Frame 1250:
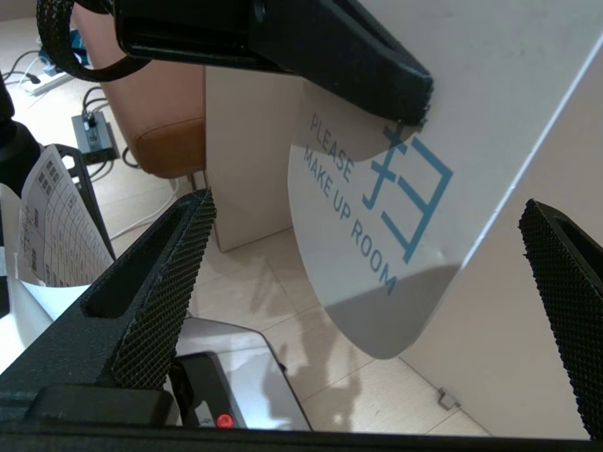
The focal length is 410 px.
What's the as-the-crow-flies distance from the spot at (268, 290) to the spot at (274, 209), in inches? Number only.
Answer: 9.3
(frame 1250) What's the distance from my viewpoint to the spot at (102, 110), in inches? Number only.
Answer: 58.0
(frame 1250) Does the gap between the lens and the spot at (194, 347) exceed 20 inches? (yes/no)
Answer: Yes.
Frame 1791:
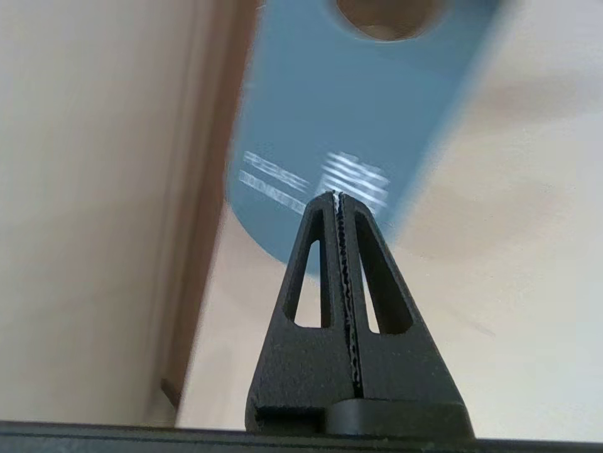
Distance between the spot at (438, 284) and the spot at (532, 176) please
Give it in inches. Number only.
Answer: 3.2
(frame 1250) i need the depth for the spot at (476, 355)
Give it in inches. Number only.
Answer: 28.7
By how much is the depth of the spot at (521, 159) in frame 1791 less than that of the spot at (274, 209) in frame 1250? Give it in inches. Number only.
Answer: 38.2
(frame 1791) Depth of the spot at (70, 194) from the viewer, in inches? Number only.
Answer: 23.5
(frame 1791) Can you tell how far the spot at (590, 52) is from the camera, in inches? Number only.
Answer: 6.7
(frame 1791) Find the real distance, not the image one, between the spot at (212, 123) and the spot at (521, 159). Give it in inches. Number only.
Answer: 24.7
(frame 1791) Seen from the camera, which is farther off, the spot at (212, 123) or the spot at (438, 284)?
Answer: spot at (212, 123)
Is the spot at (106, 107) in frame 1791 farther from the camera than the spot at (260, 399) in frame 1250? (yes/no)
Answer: No.
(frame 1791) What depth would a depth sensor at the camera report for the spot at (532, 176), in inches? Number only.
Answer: 7.8
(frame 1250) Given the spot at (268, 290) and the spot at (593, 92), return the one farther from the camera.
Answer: spot at (268, 290)
